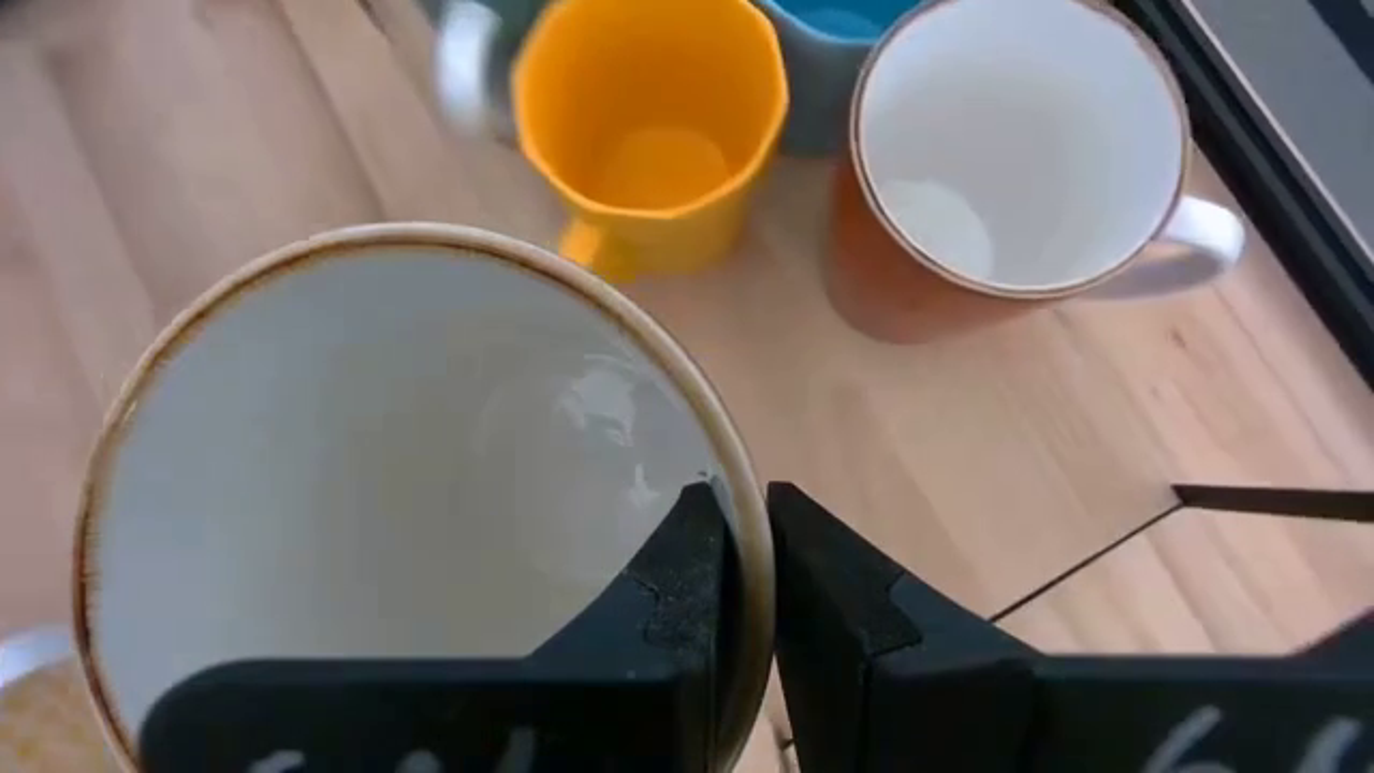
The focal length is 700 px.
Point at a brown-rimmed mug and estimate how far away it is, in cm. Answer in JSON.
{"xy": [288, 475], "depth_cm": 10.9}
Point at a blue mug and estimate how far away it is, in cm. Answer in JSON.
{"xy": [831, 41], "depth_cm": 22.4}
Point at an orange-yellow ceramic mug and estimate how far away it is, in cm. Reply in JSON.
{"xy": [647, 78], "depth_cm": 27.7}
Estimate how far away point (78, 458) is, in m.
0.377
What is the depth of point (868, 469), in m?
0.317
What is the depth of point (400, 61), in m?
0.396
